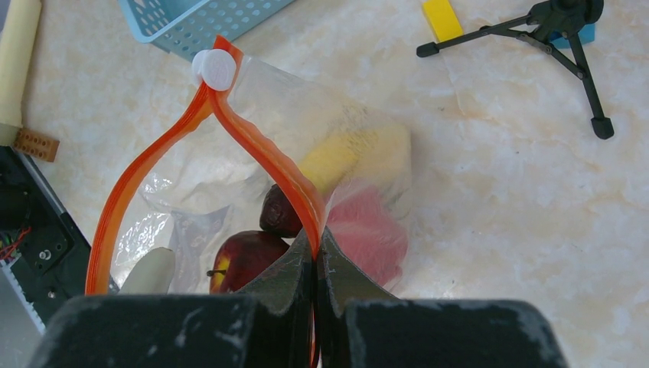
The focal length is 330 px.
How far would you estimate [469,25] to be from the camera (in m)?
0.349

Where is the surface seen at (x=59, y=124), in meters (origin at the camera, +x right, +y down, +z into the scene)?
(-0.378, -0.088, 0.466)

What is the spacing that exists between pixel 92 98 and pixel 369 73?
1.251 ft

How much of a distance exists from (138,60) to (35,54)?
0.183 m

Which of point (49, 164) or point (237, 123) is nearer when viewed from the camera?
point (237, 123)

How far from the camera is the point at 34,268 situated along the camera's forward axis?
1.461 feet

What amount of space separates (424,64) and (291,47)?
0.511 ft

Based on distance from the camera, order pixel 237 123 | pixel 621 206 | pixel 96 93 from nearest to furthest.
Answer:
pixel 237 123, pixel 621 206, pixel 96 93

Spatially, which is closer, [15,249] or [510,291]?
[510,291]

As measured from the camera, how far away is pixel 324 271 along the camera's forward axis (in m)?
0.094

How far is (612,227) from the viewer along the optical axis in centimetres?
31.0

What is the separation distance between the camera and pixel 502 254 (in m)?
0.329

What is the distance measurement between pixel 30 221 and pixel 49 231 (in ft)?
0.114

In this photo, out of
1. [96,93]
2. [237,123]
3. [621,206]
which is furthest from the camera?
[96,93]

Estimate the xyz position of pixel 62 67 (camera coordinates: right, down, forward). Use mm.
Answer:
(-378, -171, 470)

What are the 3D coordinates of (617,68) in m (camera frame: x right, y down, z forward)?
(0.283, -0.113, 0.316)

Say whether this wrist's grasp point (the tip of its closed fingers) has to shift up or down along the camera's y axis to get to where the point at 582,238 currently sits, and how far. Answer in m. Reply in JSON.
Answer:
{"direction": "down", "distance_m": 0.030}

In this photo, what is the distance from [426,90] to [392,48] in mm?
61

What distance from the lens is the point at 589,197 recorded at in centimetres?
31.5

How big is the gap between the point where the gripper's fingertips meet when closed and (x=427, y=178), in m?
0.232

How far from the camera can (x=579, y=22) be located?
26.9 centimetres

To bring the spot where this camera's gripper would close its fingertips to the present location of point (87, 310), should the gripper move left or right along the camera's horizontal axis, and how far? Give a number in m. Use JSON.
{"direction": "left", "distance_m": 0.020}

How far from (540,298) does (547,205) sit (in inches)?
3.60

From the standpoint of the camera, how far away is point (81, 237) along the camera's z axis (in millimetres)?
446

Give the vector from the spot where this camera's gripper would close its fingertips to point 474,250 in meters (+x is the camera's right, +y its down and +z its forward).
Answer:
(0.157, 0.045, 0.186)

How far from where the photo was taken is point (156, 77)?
0.433 meters

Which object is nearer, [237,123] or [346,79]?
[237,123]
